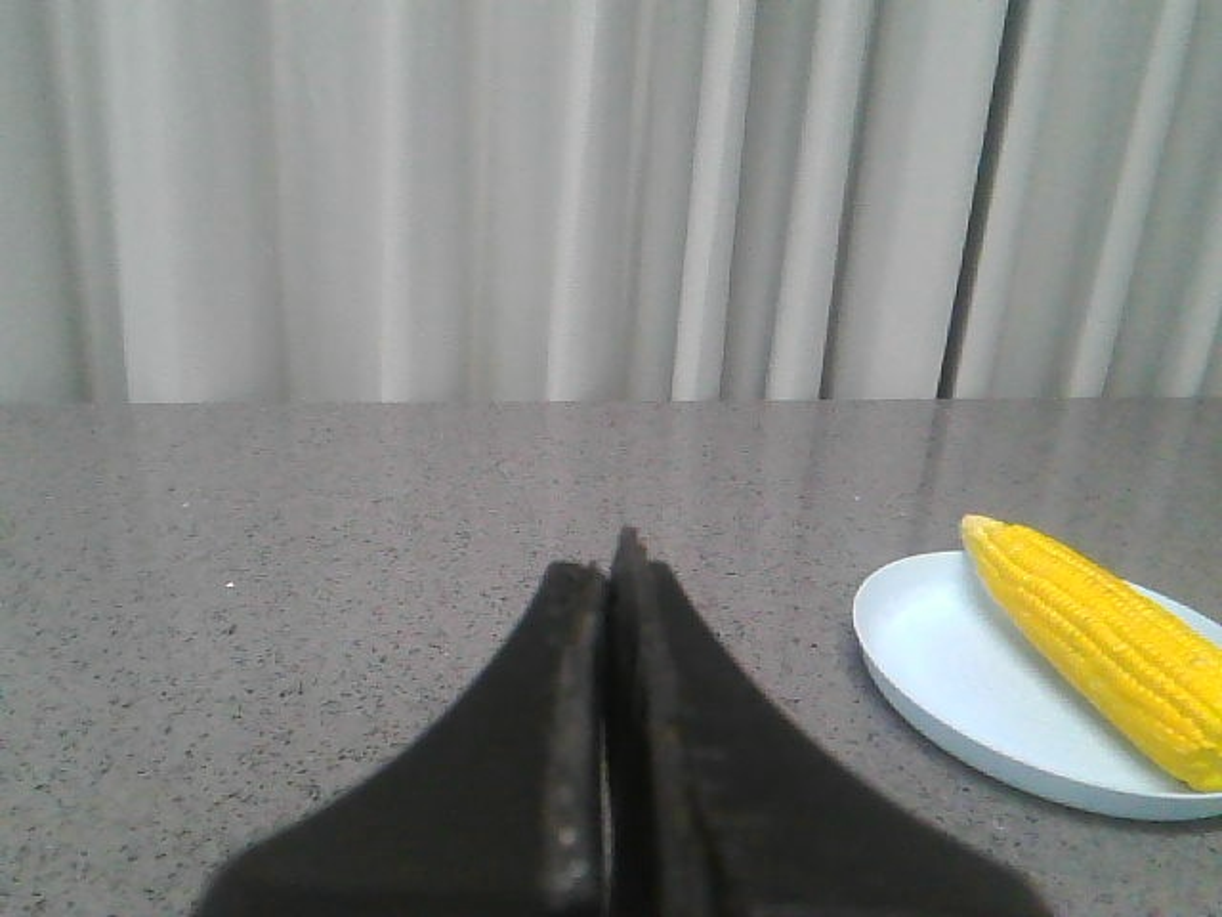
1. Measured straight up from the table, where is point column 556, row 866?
8.0in
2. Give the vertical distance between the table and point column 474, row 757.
7.8in
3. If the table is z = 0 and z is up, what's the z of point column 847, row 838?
7.9in
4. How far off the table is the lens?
9.7in
